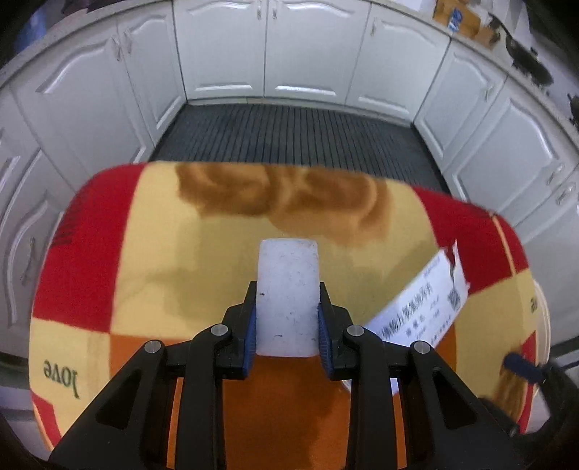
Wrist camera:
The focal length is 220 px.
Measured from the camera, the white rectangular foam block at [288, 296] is 9 cm away.
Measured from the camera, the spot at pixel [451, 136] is 79 cm away.
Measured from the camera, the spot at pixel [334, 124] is 106 cm away.
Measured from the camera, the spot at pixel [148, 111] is 69 cm away.
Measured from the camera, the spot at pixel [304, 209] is 16 cm away.
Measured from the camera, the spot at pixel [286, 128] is 100 cm away.
